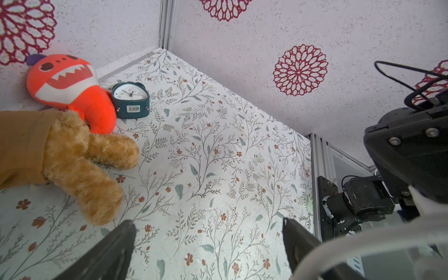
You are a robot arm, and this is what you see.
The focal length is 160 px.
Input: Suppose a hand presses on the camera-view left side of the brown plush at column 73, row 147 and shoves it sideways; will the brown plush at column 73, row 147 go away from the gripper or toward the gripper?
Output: Toward the gripper
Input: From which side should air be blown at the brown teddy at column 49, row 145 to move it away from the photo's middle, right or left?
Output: Right
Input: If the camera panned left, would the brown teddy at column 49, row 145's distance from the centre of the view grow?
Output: No
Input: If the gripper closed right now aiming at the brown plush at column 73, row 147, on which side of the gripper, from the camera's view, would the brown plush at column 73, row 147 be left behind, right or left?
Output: Left
